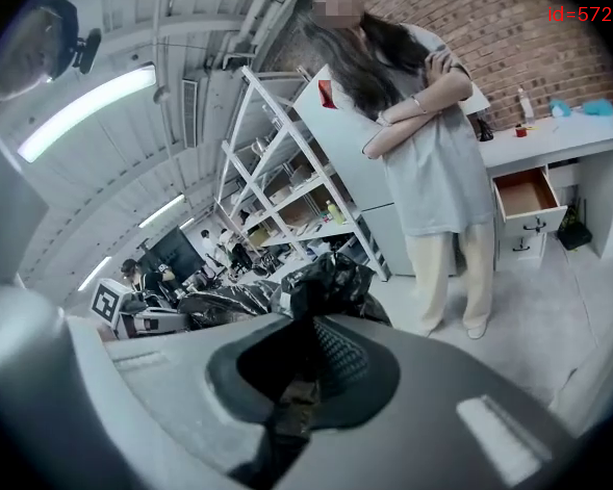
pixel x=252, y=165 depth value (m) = 2.4
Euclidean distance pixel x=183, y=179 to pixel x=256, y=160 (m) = 2.3
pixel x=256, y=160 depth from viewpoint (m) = 2.3
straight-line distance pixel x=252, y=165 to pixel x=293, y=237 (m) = 1.6
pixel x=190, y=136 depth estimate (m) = 1.7
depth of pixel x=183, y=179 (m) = 3.0
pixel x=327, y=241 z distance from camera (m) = 1.7
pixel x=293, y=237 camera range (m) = 1.9
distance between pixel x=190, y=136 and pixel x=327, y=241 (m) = 2.4
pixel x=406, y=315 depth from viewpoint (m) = 0.9
